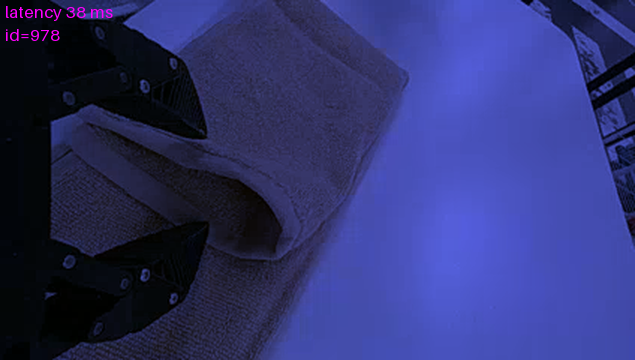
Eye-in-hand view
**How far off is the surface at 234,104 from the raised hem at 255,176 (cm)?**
roughly 8.9 cm

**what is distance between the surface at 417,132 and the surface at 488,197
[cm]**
roughly 10.0 cm

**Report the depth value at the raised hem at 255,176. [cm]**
roughly 18.9 cm

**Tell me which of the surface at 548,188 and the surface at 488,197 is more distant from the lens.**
the surface at 548,188

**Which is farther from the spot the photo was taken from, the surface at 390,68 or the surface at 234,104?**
the surface at 390,68

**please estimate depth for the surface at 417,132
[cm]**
roughly 33.7 cm

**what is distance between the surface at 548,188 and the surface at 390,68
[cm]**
roughly 24.5 cm

